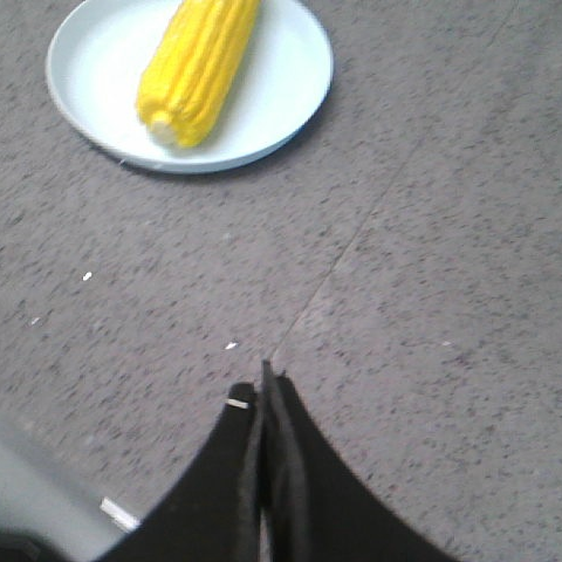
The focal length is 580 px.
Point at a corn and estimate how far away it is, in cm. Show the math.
Position in the image: (196, 69)
Endpoints: (157, 48), (233, 81)
Apparent size = sqrt((233 - 157)**2 + (81 - 48)**2) = 83 px
Real size ~ 5.0 cm
Depth = focal length * real size / apparent size = 580 * 5.0 / 83 = 34.9 cm
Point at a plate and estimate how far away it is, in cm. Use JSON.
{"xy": [288, 88], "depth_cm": 39.6}
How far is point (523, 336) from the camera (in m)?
0.309
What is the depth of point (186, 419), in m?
0.277
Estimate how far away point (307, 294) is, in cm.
31.6
